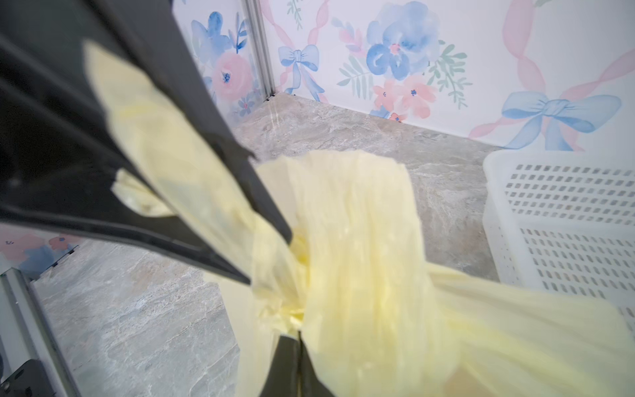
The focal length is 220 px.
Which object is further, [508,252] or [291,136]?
[291,136]

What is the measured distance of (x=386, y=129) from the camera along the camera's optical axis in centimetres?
57.0

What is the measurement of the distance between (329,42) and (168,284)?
0.608 metres

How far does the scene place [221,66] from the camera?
23.26 inches

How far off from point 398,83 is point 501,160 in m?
0.304

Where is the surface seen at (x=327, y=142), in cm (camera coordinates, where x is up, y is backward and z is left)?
(12.7, -55.2, -2.2)

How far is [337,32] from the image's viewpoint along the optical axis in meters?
0.545

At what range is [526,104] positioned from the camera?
457mm

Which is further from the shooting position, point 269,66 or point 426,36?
point 269,66

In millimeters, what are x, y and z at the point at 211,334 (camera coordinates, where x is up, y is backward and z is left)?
(-175, -301, 148)

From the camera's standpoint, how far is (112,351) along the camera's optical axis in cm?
29.2

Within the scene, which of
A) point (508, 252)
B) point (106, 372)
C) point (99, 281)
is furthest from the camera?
point (99, 281)

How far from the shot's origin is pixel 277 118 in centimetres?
63.2

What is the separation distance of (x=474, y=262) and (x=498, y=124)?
1.027ft

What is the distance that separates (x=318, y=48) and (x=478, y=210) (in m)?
0.513

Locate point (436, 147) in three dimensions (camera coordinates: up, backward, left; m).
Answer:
(0.106, -0.516, -0.262)

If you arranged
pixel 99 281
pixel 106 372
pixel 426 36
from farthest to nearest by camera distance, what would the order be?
1. pixel 426 36
2. pixel 99 281
3. pixel 106 372

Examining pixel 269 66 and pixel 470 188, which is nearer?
pixel 470 188

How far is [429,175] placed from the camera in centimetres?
46.6

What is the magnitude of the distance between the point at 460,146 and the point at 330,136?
0.289 m

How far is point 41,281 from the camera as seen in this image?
1.181ft

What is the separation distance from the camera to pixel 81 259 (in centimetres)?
38.2
